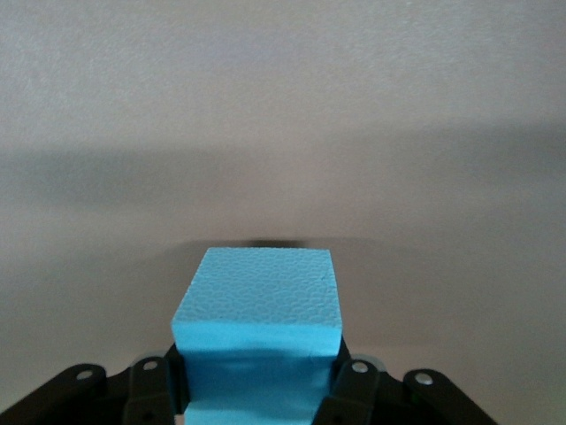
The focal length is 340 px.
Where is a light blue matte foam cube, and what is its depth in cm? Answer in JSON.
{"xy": [256, 325], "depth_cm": 11.3}
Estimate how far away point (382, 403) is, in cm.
10.4
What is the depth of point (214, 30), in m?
0.159
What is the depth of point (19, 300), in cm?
20.4
